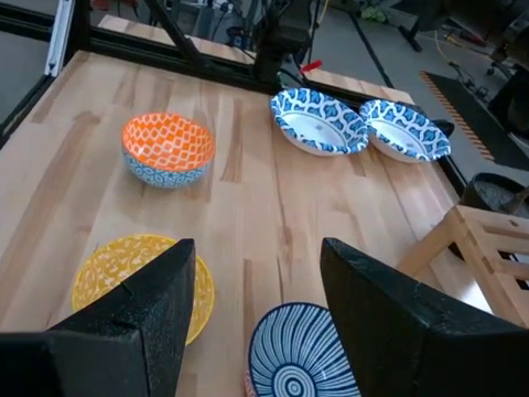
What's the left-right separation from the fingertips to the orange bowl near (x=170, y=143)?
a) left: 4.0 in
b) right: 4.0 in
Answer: a
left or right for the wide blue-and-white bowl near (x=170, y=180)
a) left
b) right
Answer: a
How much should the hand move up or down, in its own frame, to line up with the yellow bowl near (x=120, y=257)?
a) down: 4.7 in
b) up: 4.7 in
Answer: a
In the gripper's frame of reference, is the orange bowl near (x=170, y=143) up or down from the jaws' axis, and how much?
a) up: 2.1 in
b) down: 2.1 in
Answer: b
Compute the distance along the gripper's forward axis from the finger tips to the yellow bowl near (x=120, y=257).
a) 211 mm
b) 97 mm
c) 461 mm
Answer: a
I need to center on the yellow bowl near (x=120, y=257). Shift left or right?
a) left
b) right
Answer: a
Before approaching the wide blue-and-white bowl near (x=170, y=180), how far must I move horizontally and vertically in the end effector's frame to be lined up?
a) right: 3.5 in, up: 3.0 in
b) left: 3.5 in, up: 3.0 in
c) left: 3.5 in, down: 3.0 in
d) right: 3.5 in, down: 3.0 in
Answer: c
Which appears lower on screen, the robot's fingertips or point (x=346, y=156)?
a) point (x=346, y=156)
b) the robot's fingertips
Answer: b
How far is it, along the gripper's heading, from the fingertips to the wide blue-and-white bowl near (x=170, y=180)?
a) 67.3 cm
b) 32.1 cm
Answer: b
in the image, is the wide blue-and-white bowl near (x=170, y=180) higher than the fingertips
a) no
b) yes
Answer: b
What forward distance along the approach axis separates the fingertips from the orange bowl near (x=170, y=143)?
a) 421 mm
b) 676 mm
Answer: a
